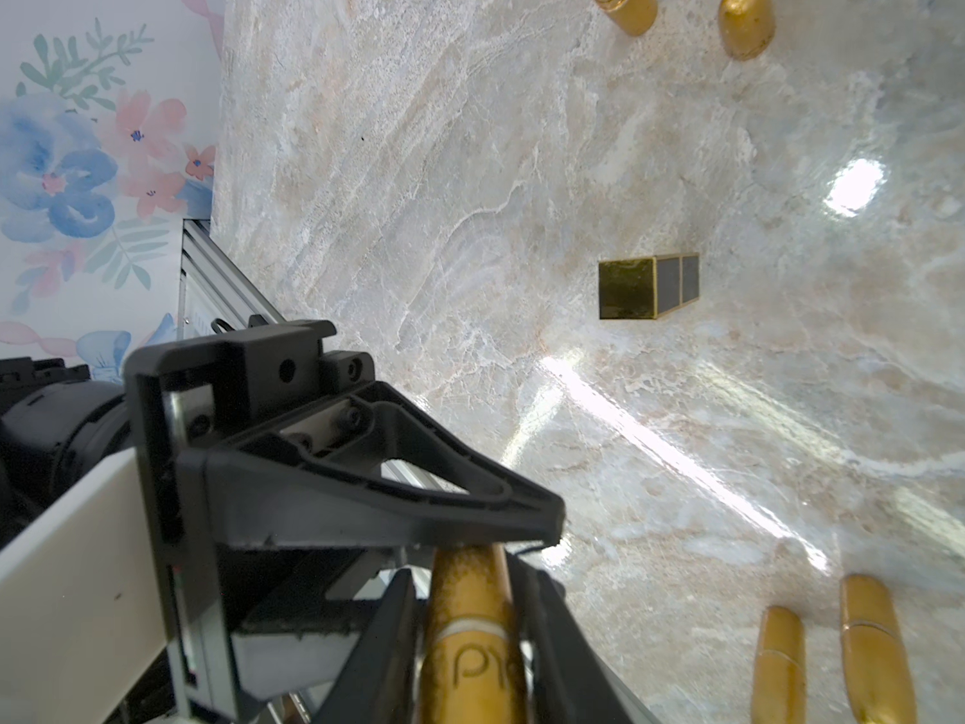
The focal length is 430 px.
Counting only the direction the gripper points, the square gold-and-black lipstick located at <647, 284> is ahead of the jaw tips by 9.3 centimetres.
The side-to-side move that centers the gripper on the square gold-and-black lipstick located at <647, 284> is 6.3 centimetres right.
The straight-line distance between the gripper tips and the lettered cap located at <476, 665> is 1.9 centimetres.
Going by the hand-eye camera, the hand must shift toward the square gold-and-black lipstick located at <647, 284> up.
